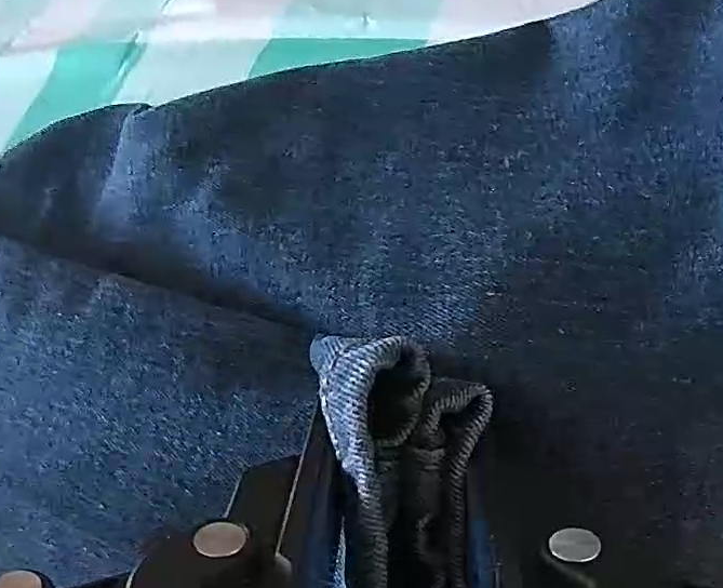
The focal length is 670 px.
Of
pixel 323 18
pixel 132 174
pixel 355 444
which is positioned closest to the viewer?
pixel 355 444

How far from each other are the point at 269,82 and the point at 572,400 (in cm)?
11.1

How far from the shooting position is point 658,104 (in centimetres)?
13.3

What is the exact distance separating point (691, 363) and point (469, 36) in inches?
4.57

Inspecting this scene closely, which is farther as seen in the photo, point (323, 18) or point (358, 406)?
point (323, 18)

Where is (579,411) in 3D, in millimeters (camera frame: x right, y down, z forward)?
(39, 21, 115)

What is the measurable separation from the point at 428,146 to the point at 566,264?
46 mm

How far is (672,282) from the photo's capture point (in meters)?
0.12

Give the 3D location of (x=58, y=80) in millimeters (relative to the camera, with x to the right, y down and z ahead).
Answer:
(-126, -86, 246)

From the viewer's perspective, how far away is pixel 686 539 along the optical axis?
98 millimetres

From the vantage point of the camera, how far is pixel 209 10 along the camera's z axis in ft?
0.76

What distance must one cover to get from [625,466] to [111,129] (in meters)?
0.17

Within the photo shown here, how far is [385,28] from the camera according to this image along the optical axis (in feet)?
0.64

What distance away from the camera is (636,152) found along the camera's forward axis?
0.440 feet

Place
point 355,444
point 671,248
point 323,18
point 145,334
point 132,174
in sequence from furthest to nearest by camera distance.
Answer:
point 323,18
point 132,174
point 145,334
point 671,248
point 355,444

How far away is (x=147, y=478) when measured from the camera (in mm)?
139

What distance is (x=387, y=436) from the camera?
4.25 inches

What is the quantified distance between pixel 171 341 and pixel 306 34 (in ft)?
0.37

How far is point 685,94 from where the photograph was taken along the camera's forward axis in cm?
13.0

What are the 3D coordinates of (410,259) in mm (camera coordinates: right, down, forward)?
(11, -7, 145)

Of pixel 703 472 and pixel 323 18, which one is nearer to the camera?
pixel 703 472

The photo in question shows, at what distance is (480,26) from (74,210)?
131 mm

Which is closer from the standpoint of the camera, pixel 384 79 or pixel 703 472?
pixel 703 472
